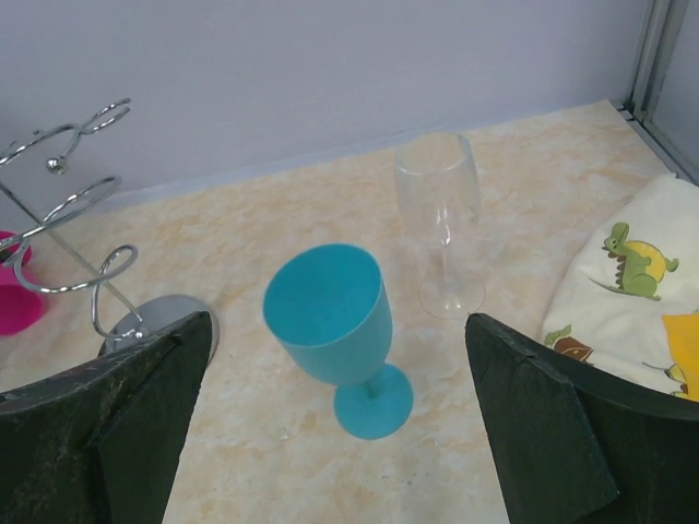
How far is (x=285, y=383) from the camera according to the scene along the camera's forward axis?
1.411 feet

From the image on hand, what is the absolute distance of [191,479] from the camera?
387 millimetres

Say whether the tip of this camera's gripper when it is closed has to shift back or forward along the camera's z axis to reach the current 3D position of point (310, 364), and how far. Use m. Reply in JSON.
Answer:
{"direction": "forward", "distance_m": 0.121}

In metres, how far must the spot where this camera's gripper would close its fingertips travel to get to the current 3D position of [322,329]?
0.182

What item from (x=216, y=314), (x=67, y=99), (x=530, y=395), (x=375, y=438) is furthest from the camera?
(x=67, y=99)

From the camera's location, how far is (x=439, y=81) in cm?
61.5

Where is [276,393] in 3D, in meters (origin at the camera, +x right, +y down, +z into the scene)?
(-0.072, 0.127, 0.425)

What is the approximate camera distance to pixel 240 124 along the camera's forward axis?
671 mm

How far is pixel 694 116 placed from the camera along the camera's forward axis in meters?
0.529

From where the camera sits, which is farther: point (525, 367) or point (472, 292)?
point (472, 292)

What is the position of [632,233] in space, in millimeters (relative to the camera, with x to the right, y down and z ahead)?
(265, -30, 395)

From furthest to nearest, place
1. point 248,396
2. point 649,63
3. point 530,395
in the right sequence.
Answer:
point 649,63 → point 248,396 → point 530,395

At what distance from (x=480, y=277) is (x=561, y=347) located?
132mm

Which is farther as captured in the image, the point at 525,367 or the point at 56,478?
the point at 525,367

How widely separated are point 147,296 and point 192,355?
19.28 inches

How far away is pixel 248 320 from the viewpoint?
0.498 metres

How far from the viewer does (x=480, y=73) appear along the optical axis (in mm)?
605

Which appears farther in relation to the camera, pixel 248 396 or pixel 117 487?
pixel 248 396

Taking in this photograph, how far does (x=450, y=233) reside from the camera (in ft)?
1.168

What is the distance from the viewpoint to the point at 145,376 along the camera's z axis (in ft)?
0.335

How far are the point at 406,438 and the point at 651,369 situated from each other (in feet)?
0.625

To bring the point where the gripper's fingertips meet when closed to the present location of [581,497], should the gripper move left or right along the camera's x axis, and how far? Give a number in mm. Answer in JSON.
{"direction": "right", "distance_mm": 48}

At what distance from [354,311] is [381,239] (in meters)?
0.217

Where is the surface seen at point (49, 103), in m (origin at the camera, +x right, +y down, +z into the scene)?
(-0.458, -0.249, 0.647)

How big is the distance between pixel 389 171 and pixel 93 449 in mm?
579

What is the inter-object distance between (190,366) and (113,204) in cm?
74.6

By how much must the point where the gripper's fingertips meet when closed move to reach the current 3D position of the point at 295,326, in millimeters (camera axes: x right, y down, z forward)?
(-34, 23, 154)
